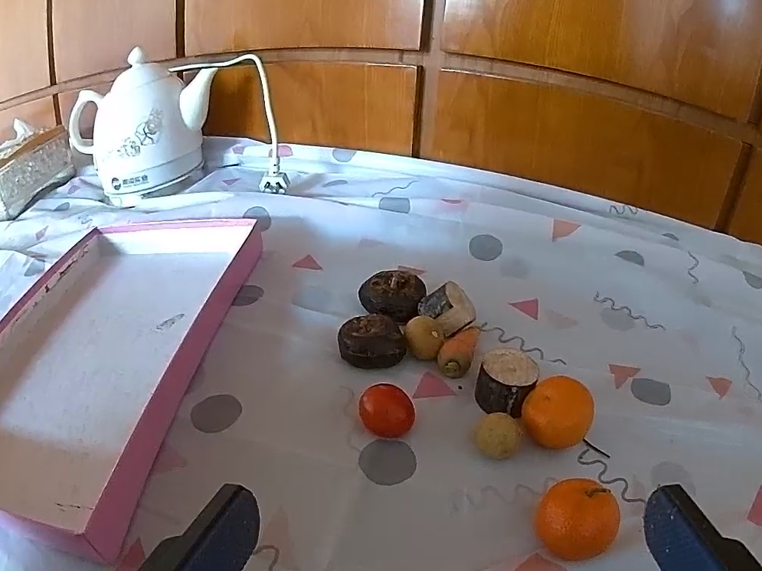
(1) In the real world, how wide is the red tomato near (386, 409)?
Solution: roughly 0.030 m
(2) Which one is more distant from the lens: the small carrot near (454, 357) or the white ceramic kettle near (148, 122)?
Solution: the white ceramic kettle
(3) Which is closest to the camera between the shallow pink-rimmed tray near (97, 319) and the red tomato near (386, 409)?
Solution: the red tomato
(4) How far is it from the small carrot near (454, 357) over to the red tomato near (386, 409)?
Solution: roughly 0.066 m
